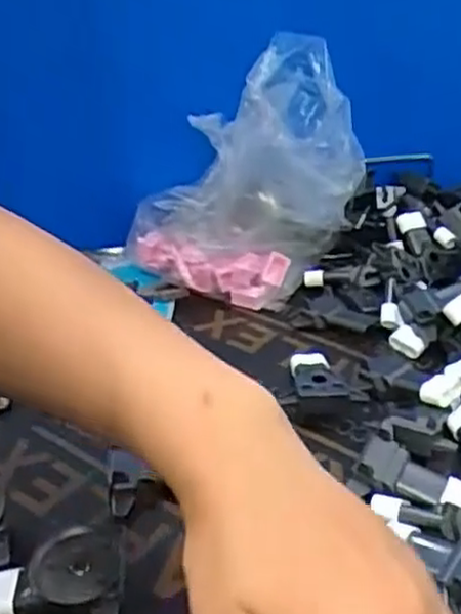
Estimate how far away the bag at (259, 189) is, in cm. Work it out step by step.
Endpoints: (324, 39), (186, 286)
Actual size ≈ 22.3 cm
Apparent size = √((324 - 186)² + (286 - 39)²) = 283 px
Focal length ≈ 730 px
Depth = focal length × actual size / apparent size = 730 × 22.3 / 283 = 57.5 cm
